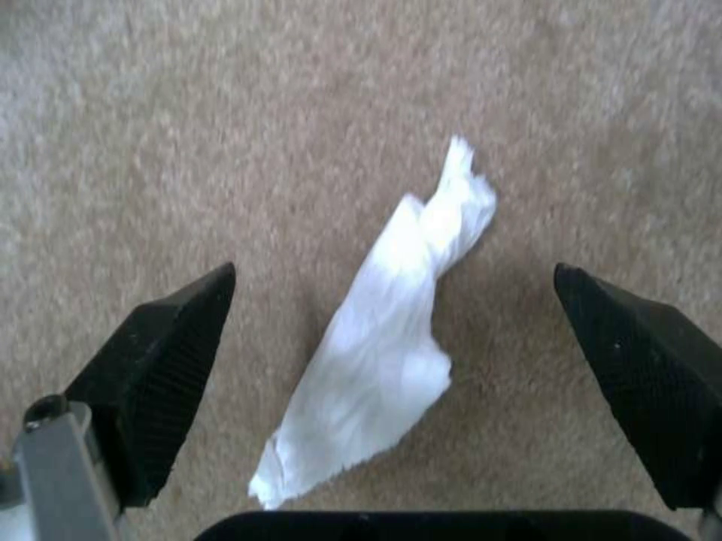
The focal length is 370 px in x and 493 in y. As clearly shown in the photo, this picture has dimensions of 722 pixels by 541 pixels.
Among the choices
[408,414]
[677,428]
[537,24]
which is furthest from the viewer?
[537,24]

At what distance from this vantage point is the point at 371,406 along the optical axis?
13.5 cm

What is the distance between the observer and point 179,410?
0.09 metres

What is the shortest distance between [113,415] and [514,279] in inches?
5.60

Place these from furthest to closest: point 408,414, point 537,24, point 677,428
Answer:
1. point 537,24
2. point 408,414
3. point 677,428

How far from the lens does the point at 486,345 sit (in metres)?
0.15

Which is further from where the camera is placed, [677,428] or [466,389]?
[466,389]

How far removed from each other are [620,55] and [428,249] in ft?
0.34

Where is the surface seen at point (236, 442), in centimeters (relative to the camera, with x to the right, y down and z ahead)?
(-5.9, 6.1, 17.1)

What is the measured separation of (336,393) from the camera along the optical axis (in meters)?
0.14

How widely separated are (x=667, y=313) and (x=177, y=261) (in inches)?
7.35

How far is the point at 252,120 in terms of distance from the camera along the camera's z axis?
0.567ft

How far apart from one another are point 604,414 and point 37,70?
11.77 inches

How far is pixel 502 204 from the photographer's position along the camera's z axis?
0.512 feet

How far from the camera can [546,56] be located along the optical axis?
154mm

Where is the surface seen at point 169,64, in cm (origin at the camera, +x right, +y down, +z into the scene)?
(-9.6, -7.7, 17.9)

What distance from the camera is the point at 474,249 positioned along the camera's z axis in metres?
0.16

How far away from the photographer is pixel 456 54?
0.16 m

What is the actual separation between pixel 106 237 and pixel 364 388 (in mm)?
145

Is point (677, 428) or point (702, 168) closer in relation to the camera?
point (677, 428)

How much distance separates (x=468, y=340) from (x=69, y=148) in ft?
0.69

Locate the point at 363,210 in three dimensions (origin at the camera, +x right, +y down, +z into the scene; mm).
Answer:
(0, -21, 165)
